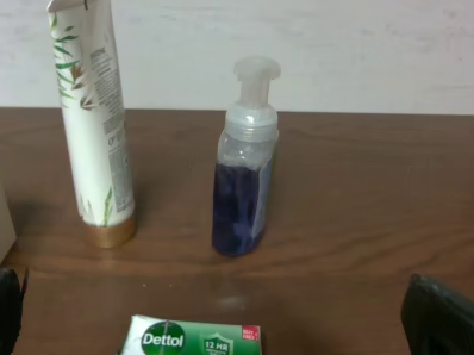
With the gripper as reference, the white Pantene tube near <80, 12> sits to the left.
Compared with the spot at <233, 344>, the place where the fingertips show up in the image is higher.
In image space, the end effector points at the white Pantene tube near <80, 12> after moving up.
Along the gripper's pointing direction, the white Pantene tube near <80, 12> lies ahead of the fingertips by 0.192 meters.
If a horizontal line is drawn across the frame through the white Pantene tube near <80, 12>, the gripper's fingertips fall below it.
